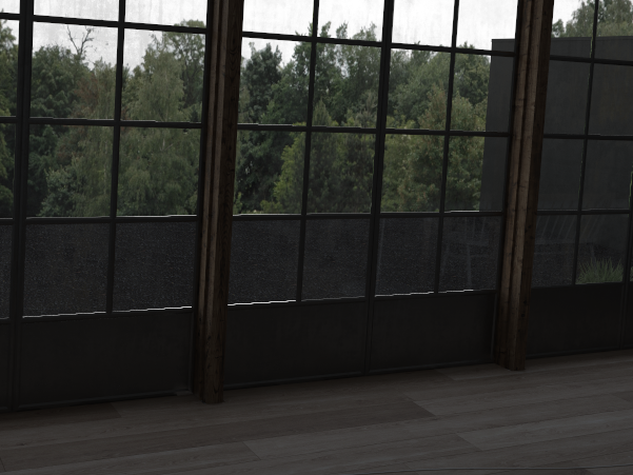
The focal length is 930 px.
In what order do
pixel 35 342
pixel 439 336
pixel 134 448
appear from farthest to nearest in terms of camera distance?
pixel 439 336
pixel 35 342
pixel 134 448

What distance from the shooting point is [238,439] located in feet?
13.0

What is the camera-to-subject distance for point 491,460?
393cm

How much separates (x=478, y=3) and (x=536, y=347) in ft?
6.48

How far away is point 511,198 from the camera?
5.10 meters

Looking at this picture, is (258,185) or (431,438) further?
(258,185)

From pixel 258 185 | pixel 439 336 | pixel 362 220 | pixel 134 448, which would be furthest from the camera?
pixel 439 336

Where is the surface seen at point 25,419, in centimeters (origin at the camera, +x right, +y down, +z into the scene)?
(-124, 77, 401)

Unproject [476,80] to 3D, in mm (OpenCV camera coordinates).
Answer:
(846, -831, 4910)

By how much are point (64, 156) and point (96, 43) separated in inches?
20.0

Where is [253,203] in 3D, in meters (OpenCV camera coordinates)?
(-0.30, -0.16, 4.44)

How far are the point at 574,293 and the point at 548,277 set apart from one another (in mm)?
229

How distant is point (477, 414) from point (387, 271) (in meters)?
0.85

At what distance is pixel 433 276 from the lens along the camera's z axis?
16.4 feet

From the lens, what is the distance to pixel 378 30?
4.58m

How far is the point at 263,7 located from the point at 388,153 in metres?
1.00

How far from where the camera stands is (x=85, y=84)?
3963mm

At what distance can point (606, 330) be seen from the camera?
18.5 feet

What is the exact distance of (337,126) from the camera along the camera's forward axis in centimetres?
457

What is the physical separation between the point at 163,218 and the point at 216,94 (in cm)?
62

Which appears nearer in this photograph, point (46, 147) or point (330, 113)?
point (46, 147)

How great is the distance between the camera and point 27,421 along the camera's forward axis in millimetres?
3991

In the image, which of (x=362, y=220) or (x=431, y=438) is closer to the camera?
(x=431, y=438)
